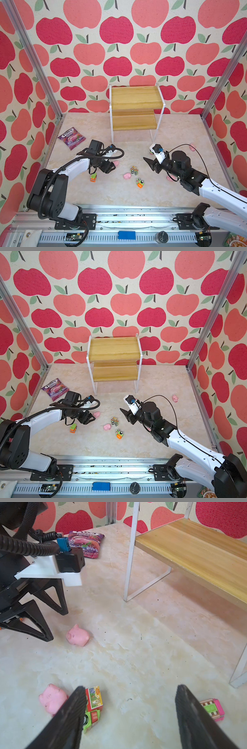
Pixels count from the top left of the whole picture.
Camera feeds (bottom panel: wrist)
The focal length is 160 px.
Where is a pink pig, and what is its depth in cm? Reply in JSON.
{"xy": [78, 635], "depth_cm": 32.2}
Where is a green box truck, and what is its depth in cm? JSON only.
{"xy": [94, 701], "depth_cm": 23.9}
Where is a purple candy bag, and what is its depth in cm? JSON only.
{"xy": [85, 543], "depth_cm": 54.7}
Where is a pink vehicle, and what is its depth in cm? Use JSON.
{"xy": [212, 709], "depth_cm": 24.3}
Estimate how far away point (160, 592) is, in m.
0.47
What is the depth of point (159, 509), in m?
0.62
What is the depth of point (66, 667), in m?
0.29
